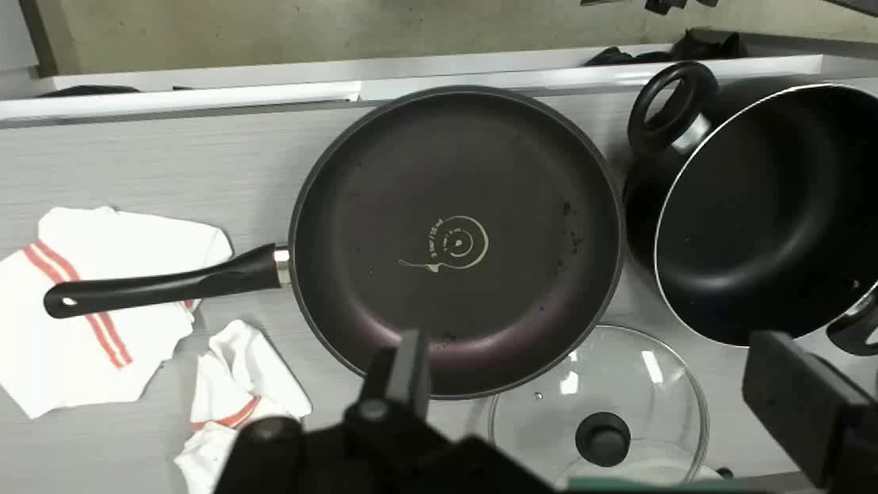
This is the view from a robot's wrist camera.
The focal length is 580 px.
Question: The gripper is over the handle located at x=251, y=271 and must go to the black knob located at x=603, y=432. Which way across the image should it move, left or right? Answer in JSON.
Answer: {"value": "right"}

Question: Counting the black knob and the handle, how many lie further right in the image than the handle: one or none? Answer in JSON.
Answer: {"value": "one"}

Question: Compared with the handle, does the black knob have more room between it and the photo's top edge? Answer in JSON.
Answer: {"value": "yes"}

